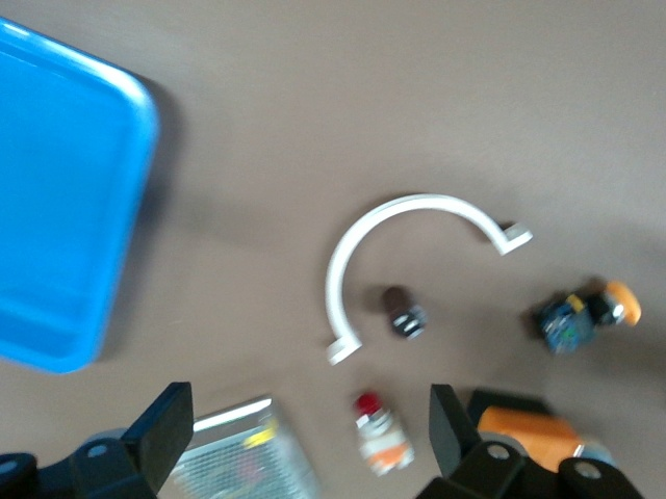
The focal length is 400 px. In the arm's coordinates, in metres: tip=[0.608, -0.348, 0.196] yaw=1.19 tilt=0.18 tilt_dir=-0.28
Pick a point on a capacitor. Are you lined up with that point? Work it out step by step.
Capacitor: pixel (406, 311)
Where the gripper would land: (319, 265)
Error right in the picture ≈ 0.067 m
Error up in the picture ≈ -0.025 m
Picture right, in the arm's axes = (cos(yaw), sin(yaw)) = (cos(1.19), sin(1.19)) = (0.372, 0.928)
Picture up, in the arm's axes = (-sin(yaw), cos(yaw)) = (-0.928, 0.372)
Move = error right · picture right + error up · picture up = 0.067 · (0.372, 0.928) + (-0.025) · (-0.928, 0.372) = (0.048, 0.053) m
Target = tip + move = (0.608, -0.348) + (0.048, 0.053) = (0.656, -0.295) m
Length of the move = √(0.048² + 0.053²) = 0.072 m
Lined up (within 0.02 m)? 0.072 ≥ 0.02, so no
